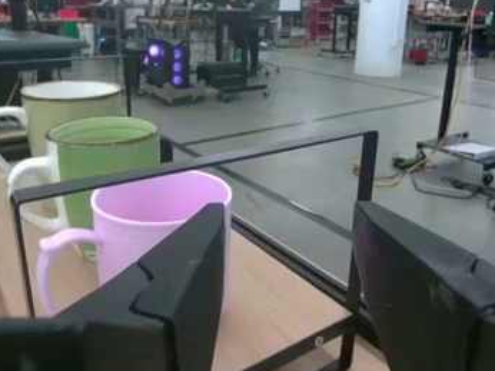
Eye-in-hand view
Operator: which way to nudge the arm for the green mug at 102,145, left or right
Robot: left
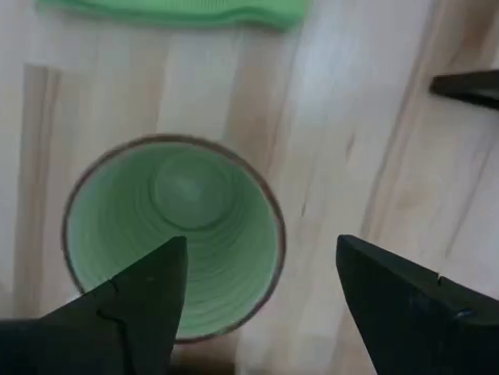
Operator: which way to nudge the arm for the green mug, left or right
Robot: left
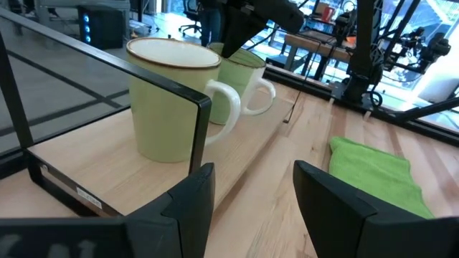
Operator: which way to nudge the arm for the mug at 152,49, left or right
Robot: left
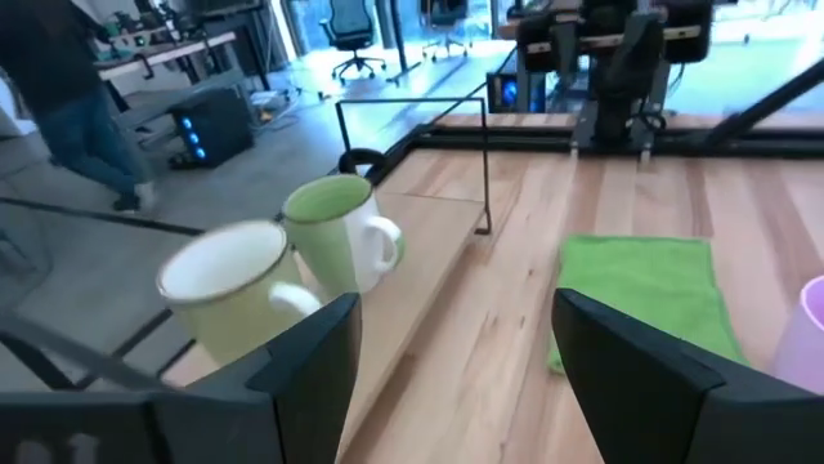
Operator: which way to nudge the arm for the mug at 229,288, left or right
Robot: left
